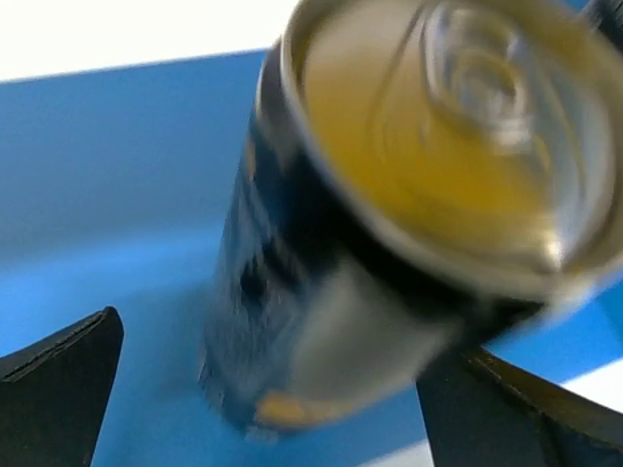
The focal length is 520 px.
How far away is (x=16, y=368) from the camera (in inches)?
3.71

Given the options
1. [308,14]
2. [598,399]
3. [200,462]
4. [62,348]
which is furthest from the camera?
[598,399]

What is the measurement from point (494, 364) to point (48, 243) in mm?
163

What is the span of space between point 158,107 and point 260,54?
0.200ft

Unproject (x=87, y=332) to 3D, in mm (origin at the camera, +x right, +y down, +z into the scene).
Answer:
(-54, 24, 121)

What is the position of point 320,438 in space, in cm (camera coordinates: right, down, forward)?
(0.3, 7.3, 18.3)

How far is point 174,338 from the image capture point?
0.187 metres

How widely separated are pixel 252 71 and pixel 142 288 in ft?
0.396

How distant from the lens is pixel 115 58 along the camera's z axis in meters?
0.245

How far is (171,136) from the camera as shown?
225 mm

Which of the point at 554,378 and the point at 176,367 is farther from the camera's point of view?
the point at 554,378

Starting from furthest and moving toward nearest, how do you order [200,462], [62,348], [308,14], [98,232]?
[98,232] → [200,462] → [62,348] → [308,14]

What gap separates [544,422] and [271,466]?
121mm

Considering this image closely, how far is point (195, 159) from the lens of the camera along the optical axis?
22.3 centimetres

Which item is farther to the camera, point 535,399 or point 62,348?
point 62,348

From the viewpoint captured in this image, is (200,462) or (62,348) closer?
(62,348)

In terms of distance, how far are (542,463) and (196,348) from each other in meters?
0.136

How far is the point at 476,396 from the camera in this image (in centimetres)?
10.0

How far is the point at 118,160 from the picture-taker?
0.215 m

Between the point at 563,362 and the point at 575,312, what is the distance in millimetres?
24

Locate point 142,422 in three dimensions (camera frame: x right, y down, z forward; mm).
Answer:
(-58, 65, 172)

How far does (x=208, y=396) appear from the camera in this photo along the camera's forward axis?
0.564 ft

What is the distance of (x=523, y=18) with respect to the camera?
0.248 feet
